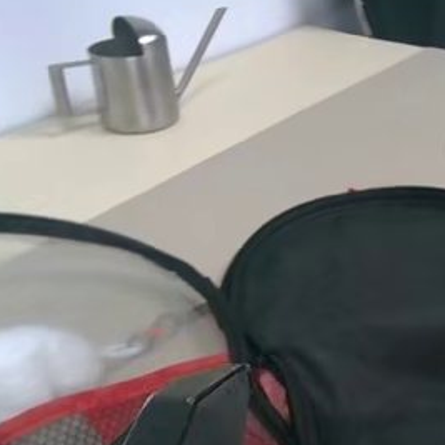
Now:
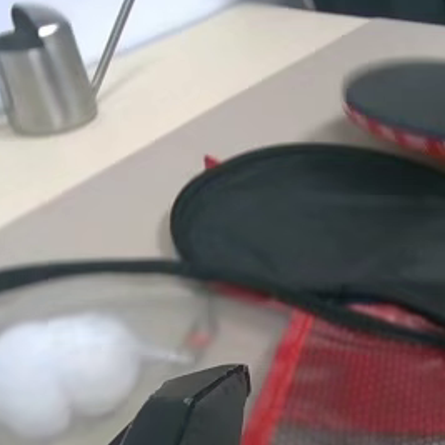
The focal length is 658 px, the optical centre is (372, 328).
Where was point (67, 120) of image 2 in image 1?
[153, 122]
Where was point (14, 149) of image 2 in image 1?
[103, 144]
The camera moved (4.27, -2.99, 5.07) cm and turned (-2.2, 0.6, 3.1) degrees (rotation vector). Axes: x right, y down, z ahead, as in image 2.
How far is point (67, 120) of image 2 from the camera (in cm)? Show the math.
Match in image 1: (153, 122)
Lens distortion: small
Without the rotation = (153, 122) rotated by (2.2, -0.6, -3.1) degrees = (131, 106)
Disparity in x = 131 - 67 = 64 px
Pixels from centre = 131 - 372 = -241 px
Depth = (focal length · move right - pixels from centre · move ahead) / disparity = (658 · 4.27 - (-241) · 5.07) / 64 = (2809.66 - (-1221.87)) / 64 = 4031.53 / 64 = 63.0 cm
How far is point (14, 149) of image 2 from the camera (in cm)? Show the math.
Match in image 1: (103, 144)
Lens distortion: too large to triangulate
Depth ≈ 58.1 cm
